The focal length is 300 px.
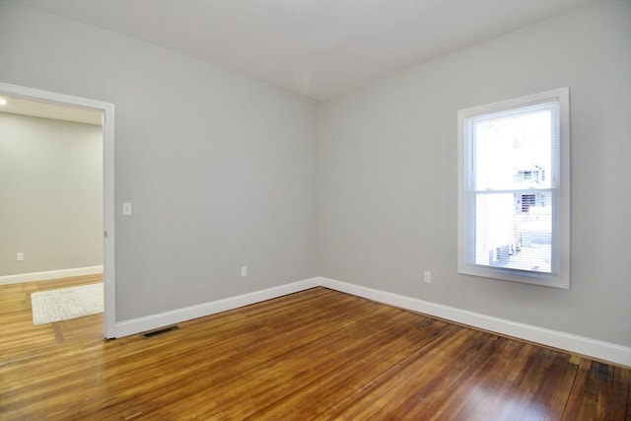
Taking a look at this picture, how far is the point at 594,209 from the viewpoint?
8.14ft

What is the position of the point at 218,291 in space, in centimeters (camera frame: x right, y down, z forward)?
(-118, 98, 364)

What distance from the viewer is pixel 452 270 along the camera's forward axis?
3334 mm

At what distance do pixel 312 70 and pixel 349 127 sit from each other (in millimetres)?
998

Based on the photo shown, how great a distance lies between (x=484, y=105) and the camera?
10.1 ft

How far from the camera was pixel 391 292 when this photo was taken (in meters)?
3.87

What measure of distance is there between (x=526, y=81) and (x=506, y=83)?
17cm

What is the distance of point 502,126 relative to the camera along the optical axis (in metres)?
2.98

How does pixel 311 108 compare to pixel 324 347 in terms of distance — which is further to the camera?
pixel 311 108

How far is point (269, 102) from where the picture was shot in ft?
13.6

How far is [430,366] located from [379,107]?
3.06 metres

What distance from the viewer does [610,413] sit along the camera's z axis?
183 centimetres

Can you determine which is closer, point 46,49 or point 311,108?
point 46,49

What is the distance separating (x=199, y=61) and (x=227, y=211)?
1760 mm

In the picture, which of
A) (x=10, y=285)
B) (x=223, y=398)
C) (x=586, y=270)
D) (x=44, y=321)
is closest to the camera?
(x=223, y=398)

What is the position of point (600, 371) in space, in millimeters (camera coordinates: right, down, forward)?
(2169, 1221, 2285)

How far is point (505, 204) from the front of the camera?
2963 millimetres

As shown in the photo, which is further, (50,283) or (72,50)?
(50,283)

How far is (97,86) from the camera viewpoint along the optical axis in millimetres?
2828

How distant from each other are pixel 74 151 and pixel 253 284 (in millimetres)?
4336

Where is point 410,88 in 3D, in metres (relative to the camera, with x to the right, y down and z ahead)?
(1.16, -1.49, 3.65)

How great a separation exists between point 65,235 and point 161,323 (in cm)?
363

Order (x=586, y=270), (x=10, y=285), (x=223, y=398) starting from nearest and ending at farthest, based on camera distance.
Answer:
(x=223, y=398) < (x=586, y=270) < (x=10, y=285)
